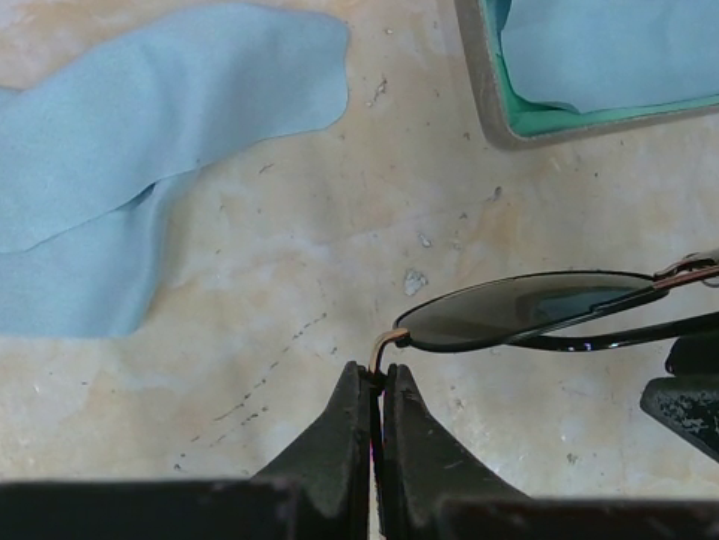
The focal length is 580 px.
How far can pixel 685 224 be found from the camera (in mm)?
224

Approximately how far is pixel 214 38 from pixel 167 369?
0.324 ft

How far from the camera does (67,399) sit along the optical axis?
0.176m

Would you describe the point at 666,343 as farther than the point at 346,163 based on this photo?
Yes

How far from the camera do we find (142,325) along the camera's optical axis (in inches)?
7.14

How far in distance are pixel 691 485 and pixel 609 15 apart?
18.2 cm

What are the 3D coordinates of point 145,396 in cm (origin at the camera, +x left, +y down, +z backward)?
(6.6, 3.9, -18.0)

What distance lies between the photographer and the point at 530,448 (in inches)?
8.15

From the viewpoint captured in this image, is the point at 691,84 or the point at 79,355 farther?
the point at 691,84

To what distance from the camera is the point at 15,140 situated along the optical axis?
0.539ft

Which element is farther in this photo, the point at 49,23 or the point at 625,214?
the point at 625,214

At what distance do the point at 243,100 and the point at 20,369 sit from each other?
104mm

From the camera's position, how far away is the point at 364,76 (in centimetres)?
19.9

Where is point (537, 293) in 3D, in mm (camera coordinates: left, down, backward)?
(-42, 6, -136)

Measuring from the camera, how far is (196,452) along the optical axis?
18.3 cm

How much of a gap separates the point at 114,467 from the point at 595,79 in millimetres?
210

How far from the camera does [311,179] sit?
0.194m

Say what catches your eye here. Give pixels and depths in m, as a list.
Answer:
- green-lined open case (487, 81): 0.207 m
